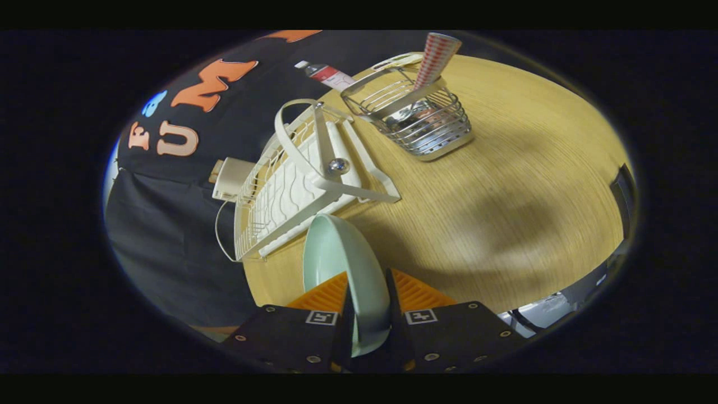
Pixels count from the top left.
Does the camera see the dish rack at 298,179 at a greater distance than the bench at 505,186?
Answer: yep
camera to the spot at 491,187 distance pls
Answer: about 0.144 meters
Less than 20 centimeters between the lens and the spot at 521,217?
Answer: yep
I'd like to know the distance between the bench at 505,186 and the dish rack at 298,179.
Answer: about 0.345 meters
